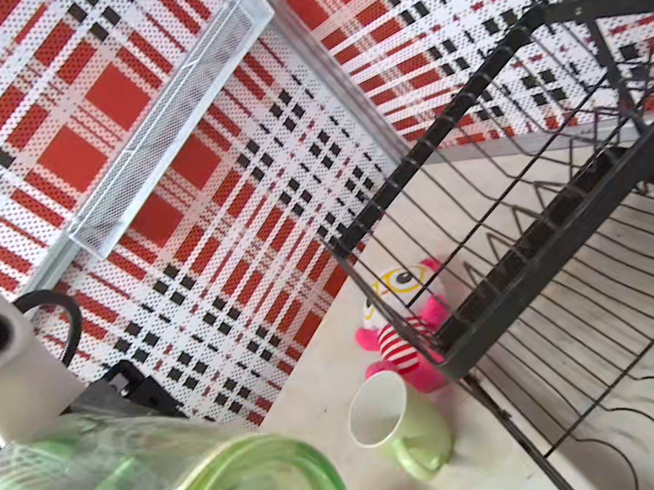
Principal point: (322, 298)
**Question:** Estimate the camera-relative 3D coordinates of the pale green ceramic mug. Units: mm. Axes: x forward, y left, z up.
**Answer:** (461, -71, -127)

